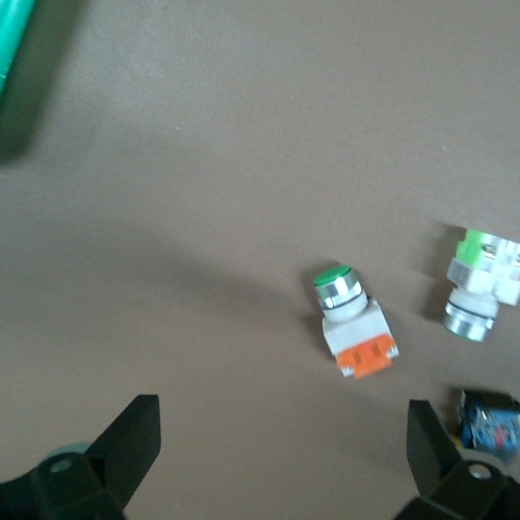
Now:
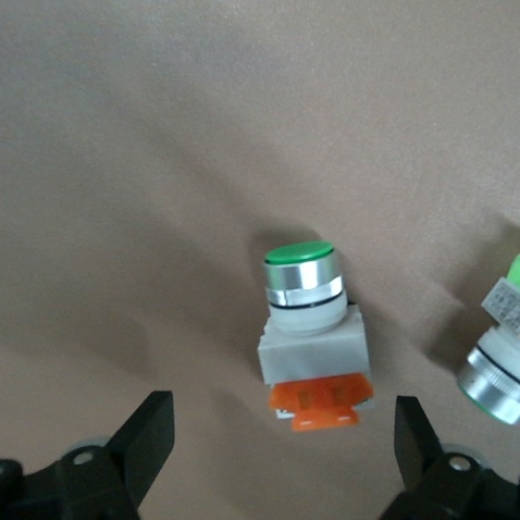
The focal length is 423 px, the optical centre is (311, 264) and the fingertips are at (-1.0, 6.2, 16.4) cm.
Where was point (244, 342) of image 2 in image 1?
[311, 334]
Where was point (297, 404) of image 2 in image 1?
[354, 361]
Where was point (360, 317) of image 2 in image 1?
[376, 302]
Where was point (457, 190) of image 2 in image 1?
[412, 215]
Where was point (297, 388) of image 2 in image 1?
[351, 352]
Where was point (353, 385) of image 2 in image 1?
[383, 342]
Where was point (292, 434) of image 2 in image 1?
[355, 381]
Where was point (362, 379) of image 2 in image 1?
[387, 337]
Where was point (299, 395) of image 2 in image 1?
[354, 356]
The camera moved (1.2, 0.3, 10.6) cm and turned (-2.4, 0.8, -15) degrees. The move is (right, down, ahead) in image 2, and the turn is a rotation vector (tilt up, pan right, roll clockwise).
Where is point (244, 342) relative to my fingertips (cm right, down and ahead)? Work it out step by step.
In image 1: (311, 334)
Lens distortion: small
With the camera's turn undone = (311, 334) rotated by (2.4, -0.8, 15) degrees = (289, 313)
Shift in x = 289 − 244 = 45 px
Pixels from centre = 289 − 311 = -22 px
Depth = (focal length × move right − pixels from centre × move ahead) ÷ shift = (423 × 1.2 − (-22) × 10.6) ÷ 45 = (507.6 − (-233.2)) ÷ 45 = 740.8 ÷ 45 = 16.5 cm
Right of the camera = (x − centre x) × depth ÷ focal length = (244 − 311) × 16.5 ÷ 423 = -2.6 cm
Down from the camera = (y − centre y) × depth ÷ focal length = (342 − 264) × 16.5 ÷ 423 = 3.0 cm
From the fingertips = (right, down, depth) − fingertips = (-2.6, 3.0, 16.5) − (-1.0, 6.2, 16.4) = (-1.6, -3.2, 0.1) cm
Would the fingertips close on that exact spot? no
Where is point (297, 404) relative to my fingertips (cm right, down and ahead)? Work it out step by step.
In image 1: (354, 361)
Lens distortion: small
With the camera's turn undone = (354, 361) rotated by (2.4, -0.8, 15) degrees = (324, 350)
Shift in y = 350 − 404 = -54 px
Pixels from centre = 350 − 264 = 86 px
Depth = (focal length × move down − pixels from centre × move ahead) ÷ shift = (423 × 0.3 − 86 × 10.6) ÷ (-54) = (126.9 − 911.6) ÷ (-54) = -784.7 ÷ (-54) = 14.5 cm
Right of the camera = (x − centre x) × depth ÷ focal length = (297 − 311) × 14.5 ÷ 423 = -0.5 cm
Down from the camera = (y − centre y) × depth ÷ focal length = (404 − 264) × 14.5 ÷ 423 = 4.8 cm
From the fingertips = (right, down, depth) − fingertips = (-0.5, 4.8, 14.5) − (-1.0, 6.2, 16.4) = (0.5, -1.4, -1.9) cm
Would the fingertips close on that exact spot? maybe
